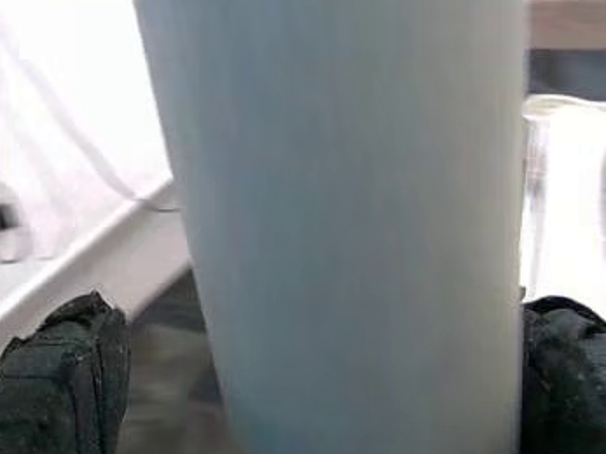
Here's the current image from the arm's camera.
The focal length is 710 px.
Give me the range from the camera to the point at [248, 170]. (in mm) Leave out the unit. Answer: 65
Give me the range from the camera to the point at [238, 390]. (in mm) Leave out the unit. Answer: 77
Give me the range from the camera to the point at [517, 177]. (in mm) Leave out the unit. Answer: 71
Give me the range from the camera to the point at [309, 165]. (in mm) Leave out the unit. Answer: 62
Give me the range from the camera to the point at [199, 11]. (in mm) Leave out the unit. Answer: 60
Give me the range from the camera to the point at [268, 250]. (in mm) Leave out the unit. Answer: 67
